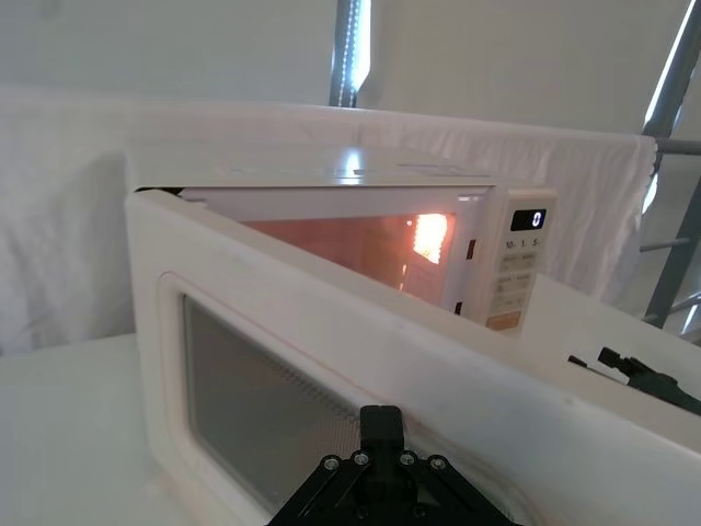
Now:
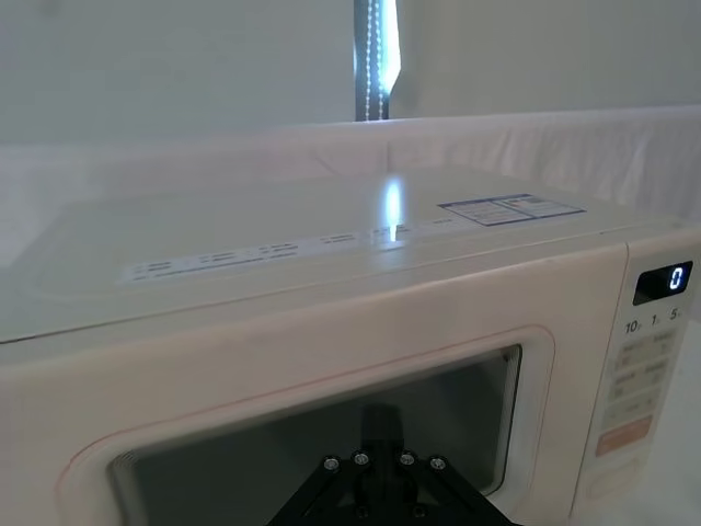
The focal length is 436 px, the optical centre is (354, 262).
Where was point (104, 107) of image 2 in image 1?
[123, 68]
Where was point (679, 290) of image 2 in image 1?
[538, 227]
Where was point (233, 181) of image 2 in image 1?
[242, 139]
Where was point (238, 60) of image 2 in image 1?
[239, 45]
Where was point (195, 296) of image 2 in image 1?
[268, 181]
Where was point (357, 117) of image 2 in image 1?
[331, 105]
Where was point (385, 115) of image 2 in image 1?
[353, 106]
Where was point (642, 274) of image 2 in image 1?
[516, 211]
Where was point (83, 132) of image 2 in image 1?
[103, 86]
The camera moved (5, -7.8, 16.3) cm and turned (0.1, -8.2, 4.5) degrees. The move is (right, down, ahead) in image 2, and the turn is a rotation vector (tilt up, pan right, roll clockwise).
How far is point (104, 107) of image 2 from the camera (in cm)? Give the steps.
Match in image 1: (123, 68)
Lens distortion: small
Without the rotation = (123, 68) rotated by (-0.1, 8.2, -4.5) degrees = (185, 96)
Disparity in x = 185 - 104 = 81 px
Pixels from centre = 185 - 354 = -169 px
Depth = (focal length · move right - pixels from centre · move ahead) / disparity = (436 · 5 - (-169) · 16.3) / 81 = (2180 - (-2754.7)) / 81 = 4934.7 / 81 = 60.9 cm
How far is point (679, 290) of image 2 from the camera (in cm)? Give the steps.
Match in image 1: (538, 227)
Lens distortion: small
Without the rotation = (538, 227) rotated by (-0.1, 8.2, -4.5) degrees = (613, 207)
Disparity in y = 207 - 290 = -83 px
Pixels from centre = 207 - 262 = -55 px
Depth = (focal length · move down - pixels from centre · move ahead) / disparity = (436 · (-7.8) - (-55) · 16.3) / (-83) = (-3400.8 - (-896.5)) / (-83) = -2504.3 / (-83) = 30.2 cm
